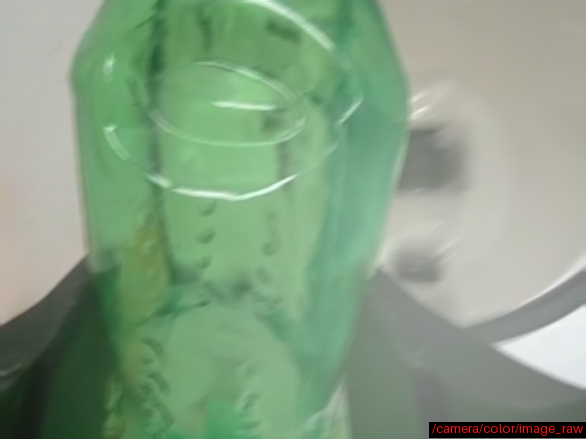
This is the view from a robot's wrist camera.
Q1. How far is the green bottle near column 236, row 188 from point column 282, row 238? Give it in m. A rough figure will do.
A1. 0.01 meters

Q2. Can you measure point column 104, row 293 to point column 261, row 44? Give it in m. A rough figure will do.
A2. 0.05 meters

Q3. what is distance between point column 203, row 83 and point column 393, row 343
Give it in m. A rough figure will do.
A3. 0.05 meters

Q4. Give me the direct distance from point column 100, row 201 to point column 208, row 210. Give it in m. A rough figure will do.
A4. 0.02 meters

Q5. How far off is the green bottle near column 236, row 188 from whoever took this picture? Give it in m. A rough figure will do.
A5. 0.10 meters

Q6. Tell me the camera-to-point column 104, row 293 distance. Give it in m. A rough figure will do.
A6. 0.11 meters

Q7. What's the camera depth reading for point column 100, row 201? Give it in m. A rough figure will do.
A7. 0.10 meters

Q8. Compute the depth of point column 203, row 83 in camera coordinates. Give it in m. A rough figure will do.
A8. 0.09 meters

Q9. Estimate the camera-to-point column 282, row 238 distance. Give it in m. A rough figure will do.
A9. 0.10 meters

